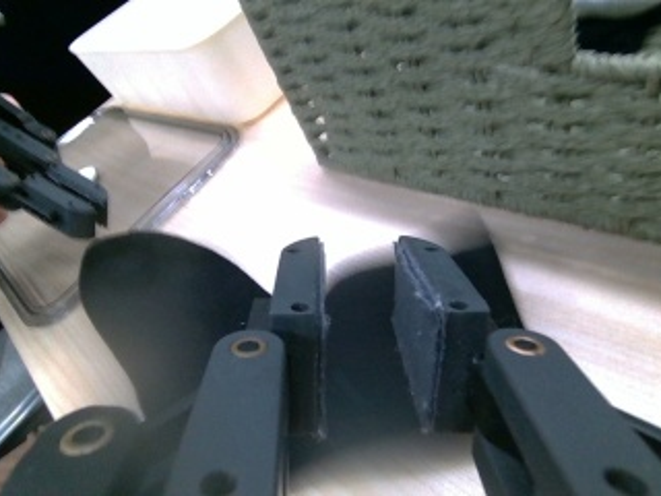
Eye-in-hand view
1. Does the spot at (x=469, y=249) or the spot at (x=488, y=428) sit farther from the camera?
That's the spot at (x=469, y=249).
2. From the camera, how far is the spot at (x=393, y=137)?
Depth: 21.5 centimetres.
3. The spot at (x=463, y=410) and the spot at (x=315, y=174): which is further from the camera?
The spot at (x=315, y=174) is more distant.
4. distance the spot at (x=463, y=410) and the spot at (x=453, y=352)
About 1.1 centimetres, straight-line.
5. The spot at (x=655, y=149) vs the spot at (x=453, y=352): is the first one farther from the camera?
yep
6. The spot at (x=655, y=149) to the spot at (x=469, y=249), how far?
My estimate is 7.6 centimetres.
